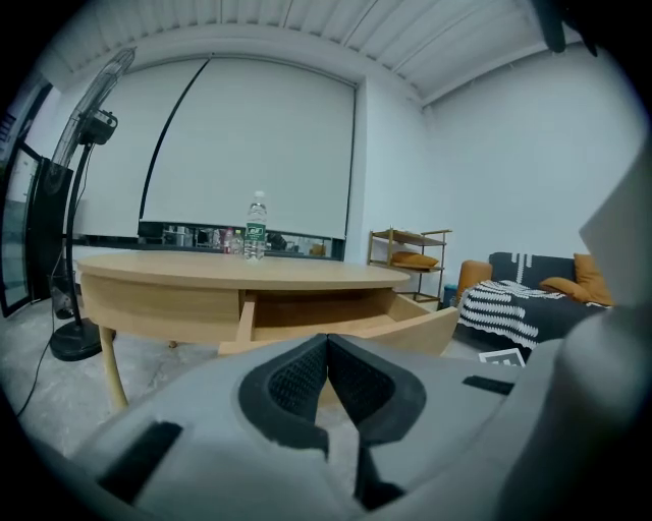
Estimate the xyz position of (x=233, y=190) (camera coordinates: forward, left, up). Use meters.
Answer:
(1.015, 0.709, 0.533)

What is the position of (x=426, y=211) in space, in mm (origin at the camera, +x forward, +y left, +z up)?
(1516, -1120, 556)

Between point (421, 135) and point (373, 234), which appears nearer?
point (373, 234)

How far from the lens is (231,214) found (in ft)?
3.38

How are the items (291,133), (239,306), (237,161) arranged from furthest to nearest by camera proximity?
1. (291,133)
2. (237,161)
3. (239,306)

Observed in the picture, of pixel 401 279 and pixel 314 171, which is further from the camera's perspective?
pixel 314 171

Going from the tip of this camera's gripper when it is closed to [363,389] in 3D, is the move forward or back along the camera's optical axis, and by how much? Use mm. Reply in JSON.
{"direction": "back", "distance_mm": 42}

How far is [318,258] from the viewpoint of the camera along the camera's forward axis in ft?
4.80

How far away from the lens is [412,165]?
4.581 ft

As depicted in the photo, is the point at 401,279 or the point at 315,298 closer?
the point at 401,279

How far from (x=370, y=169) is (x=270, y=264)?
48.37 inches

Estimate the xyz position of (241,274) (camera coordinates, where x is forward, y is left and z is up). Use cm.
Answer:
(25.5, 15.2, -2.5)

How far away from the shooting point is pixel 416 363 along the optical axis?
0.209 feet

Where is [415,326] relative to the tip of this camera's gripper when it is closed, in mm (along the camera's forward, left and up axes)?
(77, -114, -38)

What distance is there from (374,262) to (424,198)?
1034 millimetres

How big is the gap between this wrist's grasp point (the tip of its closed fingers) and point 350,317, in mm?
262

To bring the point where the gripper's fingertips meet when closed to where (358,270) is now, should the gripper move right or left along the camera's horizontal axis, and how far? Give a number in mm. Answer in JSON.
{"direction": "right", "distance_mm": 92}

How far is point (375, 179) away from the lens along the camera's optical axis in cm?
122.2

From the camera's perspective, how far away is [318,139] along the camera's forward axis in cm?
121.2

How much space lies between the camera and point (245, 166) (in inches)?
40.17

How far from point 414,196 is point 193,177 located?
2019 millimetres

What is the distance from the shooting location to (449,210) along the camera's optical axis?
144.9 centimetres

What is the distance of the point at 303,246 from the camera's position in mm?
1464

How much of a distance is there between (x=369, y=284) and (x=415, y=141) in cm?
206.5

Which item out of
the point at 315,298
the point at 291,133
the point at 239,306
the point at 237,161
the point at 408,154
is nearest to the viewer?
the point at 239,306

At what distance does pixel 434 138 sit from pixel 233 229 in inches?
101.63

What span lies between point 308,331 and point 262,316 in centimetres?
10.3
